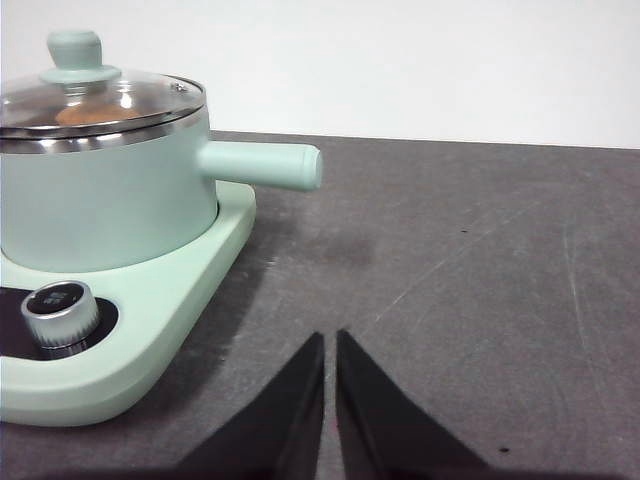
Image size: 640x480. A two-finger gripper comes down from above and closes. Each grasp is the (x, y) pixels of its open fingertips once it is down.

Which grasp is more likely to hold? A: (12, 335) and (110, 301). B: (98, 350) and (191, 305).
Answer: A

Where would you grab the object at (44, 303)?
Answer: [[5, 340], [118, 302]]

